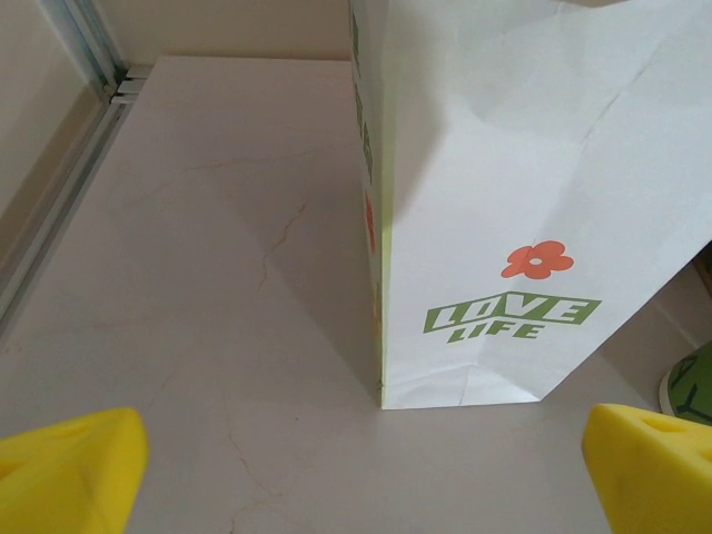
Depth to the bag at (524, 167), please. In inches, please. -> 5
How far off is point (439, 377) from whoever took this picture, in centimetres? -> 26
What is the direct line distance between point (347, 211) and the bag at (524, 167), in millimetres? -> 273
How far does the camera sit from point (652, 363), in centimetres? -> 31
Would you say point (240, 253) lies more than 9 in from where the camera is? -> yes
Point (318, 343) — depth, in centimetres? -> 32
